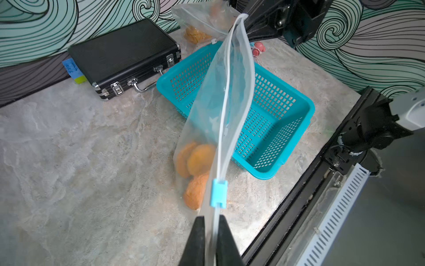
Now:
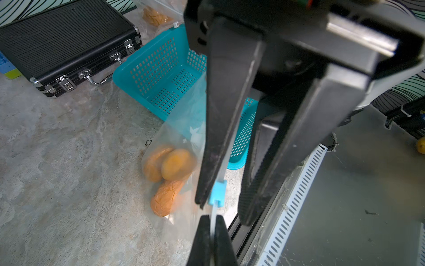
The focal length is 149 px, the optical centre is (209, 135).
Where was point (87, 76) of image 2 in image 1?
[134, 83]
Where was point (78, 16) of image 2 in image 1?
[133, 35]
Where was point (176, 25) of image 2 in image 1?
[213, 42]
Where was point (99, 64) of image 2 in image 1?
[144, 74]
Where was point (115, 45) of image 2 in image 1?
[159, 58]
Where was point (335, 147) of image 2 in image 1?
[380, 172]
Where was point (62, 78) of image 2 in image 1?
[115, 84]
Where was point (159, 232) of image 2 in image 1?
[182, 234]
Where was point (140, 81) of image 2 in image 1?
[177, 89]
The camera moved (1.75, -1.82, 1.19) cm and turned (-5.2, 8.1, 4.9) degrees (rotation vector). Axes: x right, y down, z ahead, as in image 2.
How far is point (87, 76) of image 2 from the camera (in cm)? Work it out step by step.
Match in image 1: (134, 83)
Lens distortion: small
With the camera's turn undone = (134, 83) rotated by (5.2, -8.1, -4.9) degrees = (96, 70)
Disparity in x = 96 - 87 = 9 px, too small to triangulate
Estimated depth ~ 41.3 cm
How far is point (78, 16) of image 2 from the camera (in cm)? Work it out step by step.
Match in image 1: (133, 35)
Lens distortion: small, but non-square pixels can throw off triangulation
Estimated depth ~ 42.8 cm
